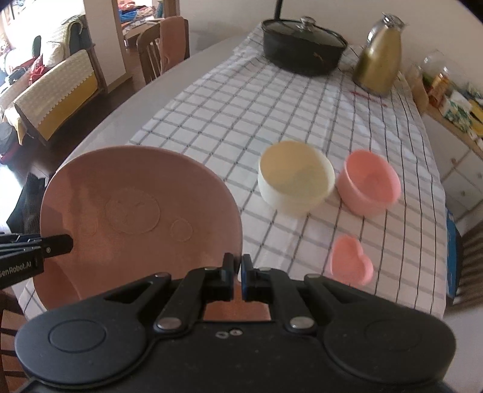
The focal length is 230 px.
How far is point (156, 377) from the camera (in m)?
0.036
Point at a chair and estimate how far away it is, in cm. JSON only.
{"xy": [162, 45], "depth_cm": 88.6}
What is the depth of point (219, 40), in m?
0.997
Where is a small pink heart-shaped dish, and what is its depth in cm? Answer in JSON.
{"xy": [350, 266], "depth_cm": 28.0}
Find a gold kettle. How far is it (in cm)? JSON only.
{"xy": [380, 57], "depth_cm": 45.5}
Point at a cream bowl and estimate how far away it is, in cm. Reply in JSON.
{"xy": [295, 178], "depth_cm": 35.4}
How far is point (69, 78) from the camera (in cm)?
115.4
